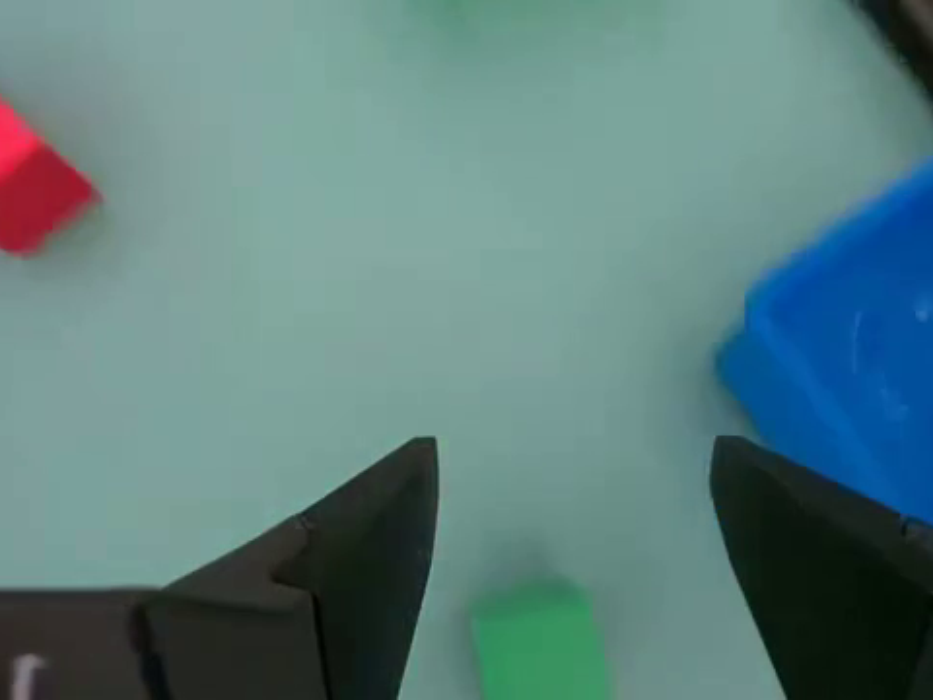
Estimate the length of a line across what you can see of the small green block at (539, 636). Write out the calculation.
True size ≈ 2.9 cm
Edges: (473, 636), (601, 636)
Apparent size = 601 - 473 = 128 px
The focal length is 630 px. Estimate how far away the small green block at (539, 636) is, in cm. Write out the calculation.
Depth = focal length × true size / apparent size = 630 × 2.9 / 128 = 14.3 cm
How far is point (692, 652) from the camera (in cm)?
16.9
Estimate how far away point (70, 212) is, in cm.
17.1
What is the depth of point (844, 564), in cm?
7.0
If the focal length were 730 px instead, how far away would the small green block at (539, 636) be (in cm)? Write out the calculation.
Depth = focal length × true size / apparent size = 730 × 2.9 / 128 = 16.5 cm
